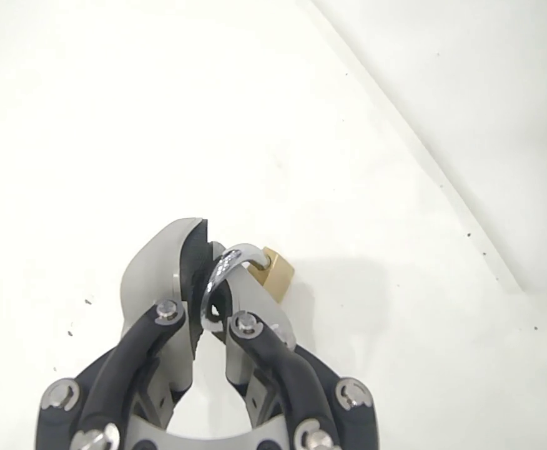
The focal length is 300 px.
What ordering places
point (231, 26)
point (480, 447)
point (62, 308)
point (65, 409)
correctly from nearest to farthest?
1. point (65, 409)
2. point (480, 447)
3. point (62, 308)
4. point (231, 26)

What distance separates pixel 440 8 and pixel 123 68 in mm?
182

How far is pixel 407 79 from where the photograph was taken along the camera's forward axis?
6.56 inches

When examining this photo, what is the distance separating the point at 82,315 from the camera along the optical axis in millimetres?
159

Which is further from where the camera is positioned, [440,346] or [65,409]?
[440,346]

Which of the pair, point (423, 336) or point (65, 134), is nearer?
point (423, 336)

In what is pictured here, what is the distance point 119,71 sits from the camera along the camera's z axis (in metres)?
0.182

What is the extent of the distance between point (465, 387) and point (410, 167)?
0.347ft

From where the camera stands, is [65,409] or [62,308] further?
[62,308]

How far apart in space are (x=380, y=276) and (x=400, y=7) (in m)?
0.142

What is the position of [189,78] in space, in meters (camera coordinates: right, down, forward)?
(-0.050, -0.088, 0.177)

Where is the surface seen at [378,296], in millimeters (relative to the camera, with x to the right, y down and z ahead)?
(50, 35, 152)

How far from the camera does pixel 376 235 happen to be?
0.513 feet

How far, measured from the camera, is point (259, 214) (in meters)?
0.162

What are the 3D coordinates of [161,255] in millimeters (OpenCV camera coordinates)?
(-32, 9, 83)

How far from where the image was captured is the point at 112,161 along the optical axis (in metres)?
0.173

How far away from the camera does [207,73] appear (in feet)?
0.580

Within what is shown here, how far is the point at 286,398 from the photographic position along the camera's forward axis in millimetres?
68

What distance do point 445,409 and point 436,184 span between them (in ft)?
0.346

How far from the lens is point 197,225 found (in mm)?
92

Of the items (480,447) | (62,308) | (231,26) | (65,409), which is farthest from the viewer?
(231,26)

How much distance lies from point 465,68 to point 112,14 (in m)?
0.214

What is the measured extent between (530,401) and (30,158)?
1.022ft
